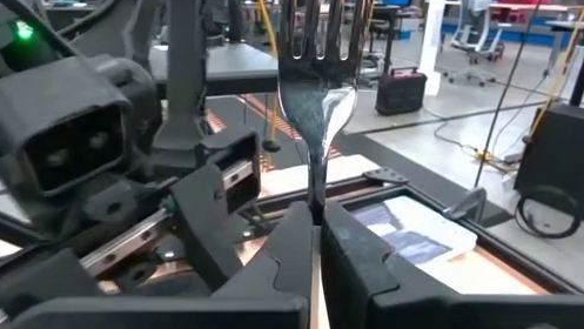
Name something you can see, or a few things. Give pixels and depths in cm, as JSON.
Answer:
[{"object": "fork", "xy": [317, 8], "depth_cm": 9.2}]

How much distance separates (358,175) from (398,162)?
6.984 feet

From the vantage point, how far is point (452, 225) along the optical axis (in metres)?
0.587

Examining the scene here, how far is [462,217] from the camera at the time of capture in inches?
23.46

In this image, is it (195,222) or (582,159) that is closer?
(195,222)

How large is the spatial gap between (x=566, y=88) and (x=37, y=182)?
4.244 metres

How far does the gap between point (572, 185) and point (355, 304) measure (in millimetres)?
2507

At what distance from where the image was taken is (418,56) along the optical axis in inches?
190.46

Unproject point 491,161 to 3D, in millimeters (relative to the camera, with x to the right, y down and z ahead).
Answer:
(1467, -23, 2824)

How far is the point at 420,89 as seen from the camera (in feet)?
12.334

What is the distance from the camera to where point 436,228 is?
1.911ft

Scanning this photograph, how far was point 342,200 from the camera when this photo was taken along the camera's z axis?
638mm

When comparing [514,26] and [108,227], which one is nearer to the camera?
[108,227]

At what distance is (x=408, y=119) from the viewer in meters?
3.613

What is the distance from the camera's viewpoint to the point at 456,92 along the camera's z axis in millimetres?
4553

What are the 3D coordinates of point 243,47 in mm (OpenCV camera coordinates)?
(-160, -387, 1241)

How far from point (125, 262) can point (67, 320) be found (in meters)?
0.167

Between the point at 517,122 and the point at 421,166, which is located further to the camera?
the point at 517,122
